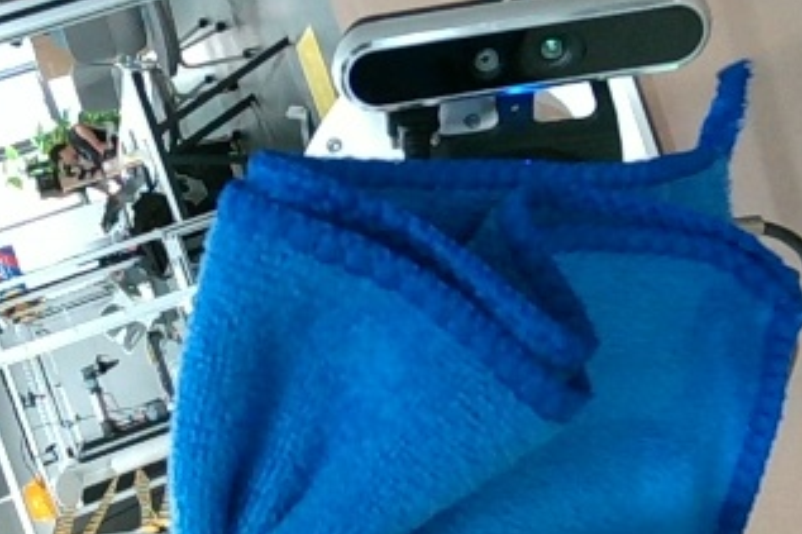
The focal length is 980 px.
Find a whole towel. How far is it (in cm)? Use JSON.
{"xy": [481, 403], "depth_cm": 14.1}
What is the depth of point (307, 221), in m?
0.144
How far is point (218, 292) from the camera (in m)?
0.146
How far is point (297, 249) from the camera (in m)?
0.144
